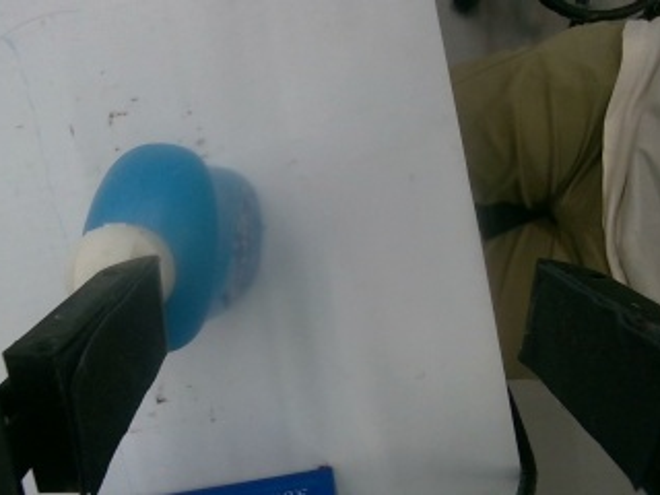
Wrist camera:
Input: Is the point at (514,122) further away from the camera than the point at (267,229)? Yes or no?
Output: Yes.
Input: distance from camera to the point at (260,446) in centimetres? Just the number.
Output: 33.7
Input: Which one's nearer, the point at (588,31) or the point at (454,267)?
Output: point at (454,267)
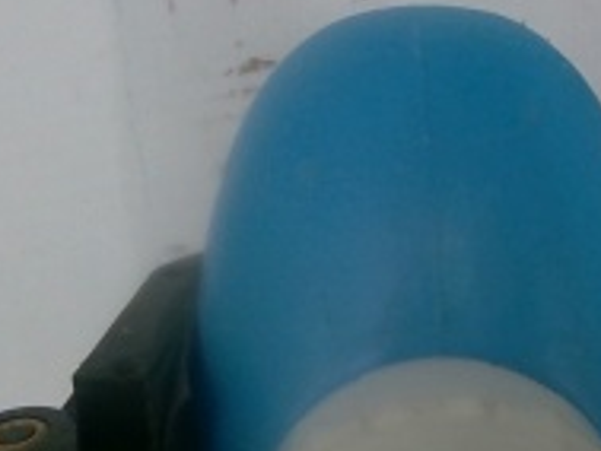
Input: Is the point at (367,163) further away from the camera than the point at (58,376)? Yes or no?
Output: No.
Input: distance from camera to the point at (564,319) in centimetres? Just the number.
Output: 7.5
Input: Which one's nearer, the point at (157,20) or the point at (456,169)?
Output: point at (456,169)
